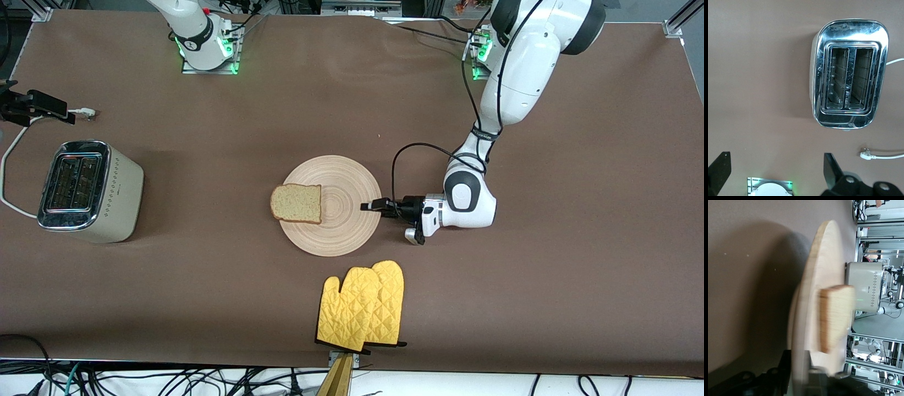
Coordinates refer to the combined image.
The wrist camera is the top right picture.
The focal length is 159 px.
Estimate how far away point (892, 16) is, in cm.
47.1
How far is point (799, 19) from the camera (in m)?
0.488
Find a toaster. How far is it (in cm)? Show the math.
Location: (849, 73)
Edge pixels: (813, 115), (885, 27)
Size in the image = √((885 − 813)² + (115 − 27)²) = 114 px
Real size ≈ 23.9 cm
Distance = focal length × real size / size in the image = 159 × 23.9 / 114 = 33.3 cm
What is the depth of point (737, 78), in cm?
55.3
